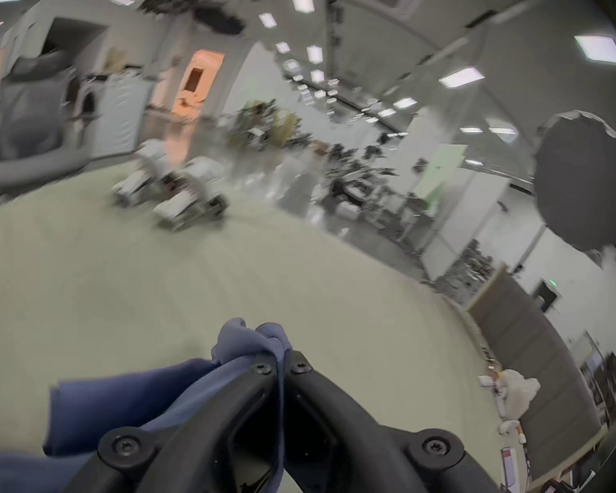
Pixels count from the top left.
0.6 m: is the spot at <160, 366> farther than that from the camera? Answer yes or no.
no
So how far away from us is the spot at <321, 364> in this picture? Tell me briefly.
0.40 m.
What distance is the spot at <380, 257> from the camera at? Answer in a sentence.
The depth is 2.76 m.
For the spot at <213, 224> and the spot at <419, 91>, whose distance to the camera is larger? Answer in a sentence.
That's the spot at <419, 91>.
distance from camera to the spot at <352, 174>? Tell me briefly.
Roughly 3.97 m.
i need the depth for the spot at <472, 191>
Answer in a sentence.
That's 2.75 m.
